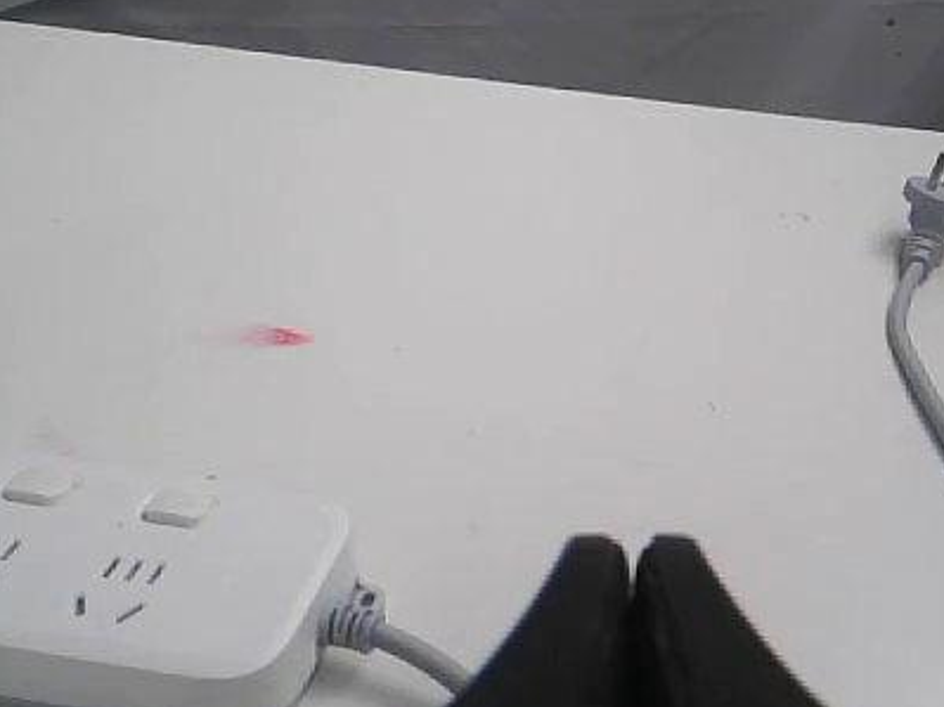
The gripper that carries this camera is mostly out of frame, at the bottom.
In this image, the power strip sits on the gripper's left.
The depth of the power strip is 0.300 m.
